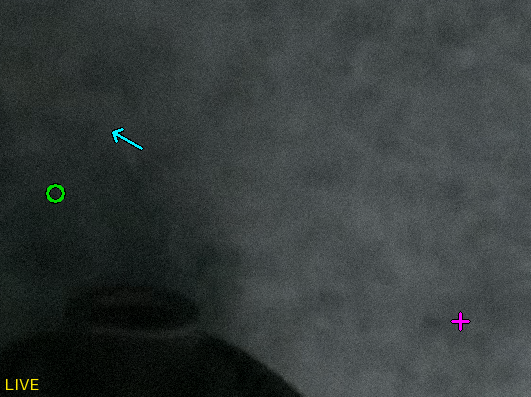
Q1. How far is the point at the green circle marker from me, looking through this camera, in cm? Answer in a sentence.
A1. Measured from the camera, the point at the green circle marker is 11.9 centimetres away.

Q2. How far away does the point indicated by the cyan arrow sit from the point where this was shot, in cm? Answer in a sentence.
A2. In camera coordinates, the point indicated by the cyan arrow has a depth of 12.0 centimetres.

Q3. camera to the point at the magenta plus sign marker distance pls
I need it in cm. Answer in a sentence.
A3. The z-distance from the camera to the point at the magenta plus sign marker is 13.0 centimetres.

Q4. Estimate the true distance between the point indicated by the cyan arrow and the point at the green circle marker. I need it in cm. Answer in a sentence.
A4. As the crow flies, the point indicated by the cyan arrow to the point at the green circle marker is 1.2 centimetres.

